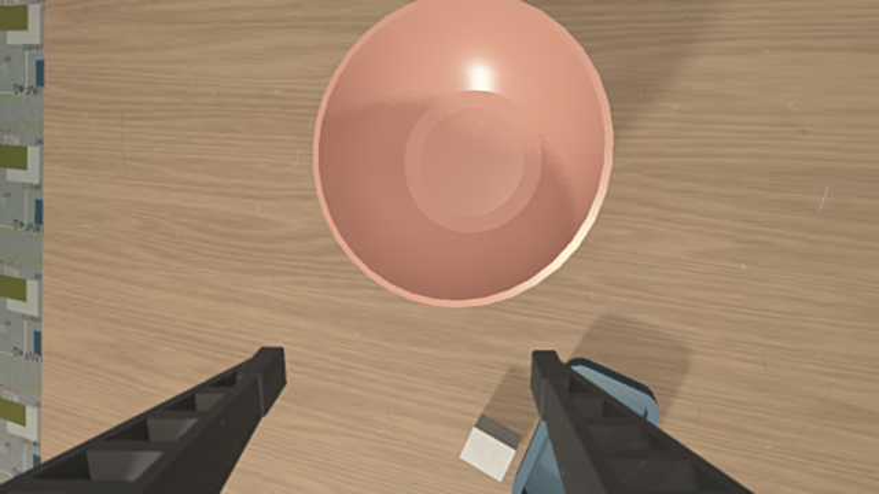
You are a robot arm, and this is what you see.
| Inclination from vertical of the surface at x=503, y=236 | 51° |
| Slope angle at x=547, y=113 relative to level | 42° |
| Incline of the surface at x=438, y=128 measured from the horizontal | 1° |
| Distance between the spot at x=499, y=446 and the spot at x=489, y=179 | 13.2 centimeters |
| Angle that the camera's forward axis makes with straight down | 18° |
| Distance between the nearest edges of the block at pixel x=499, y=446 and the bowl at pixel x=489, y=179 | 7.0 centimeters |
